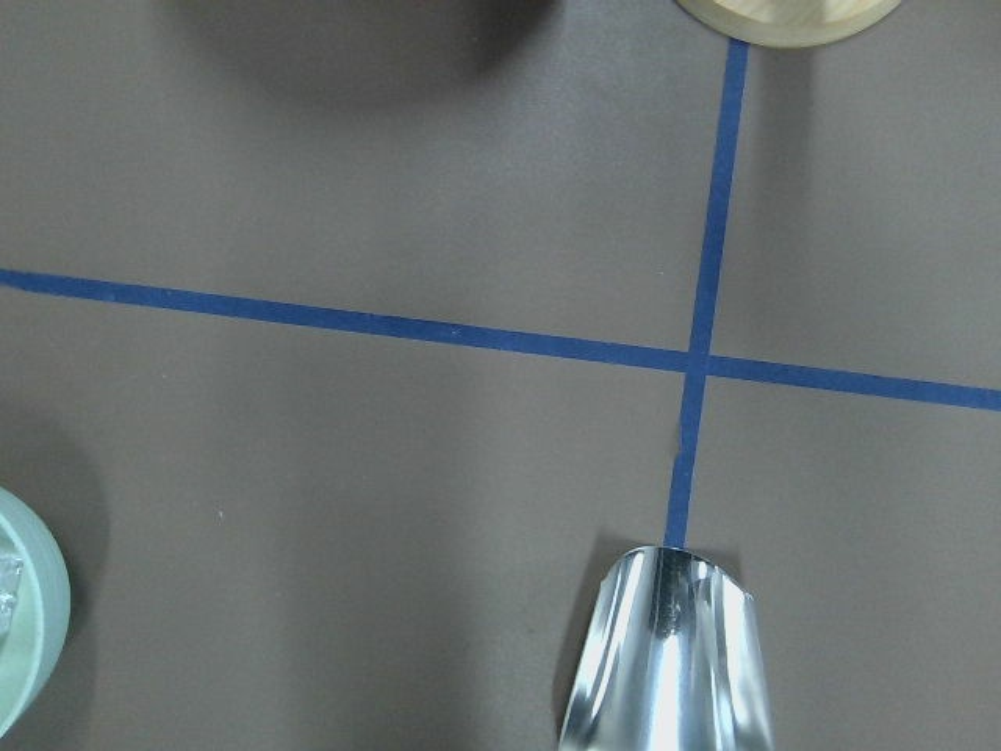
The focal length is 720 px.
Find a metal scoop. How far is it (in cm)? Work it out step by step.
Location: (668, 671)
Endpoints: (584, 648), (759, 648)
Size in pixels = 759 − 584 = 175 px
True size ≈ 8.2 cm
Depth = focal length × true size ÷ size in pixels = 720 × 8.2 ÷ 175 = 33.7 cm
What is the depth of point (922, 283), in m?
0.349
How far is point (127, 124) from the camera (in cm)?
35.8
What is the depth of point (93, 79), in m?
0.359
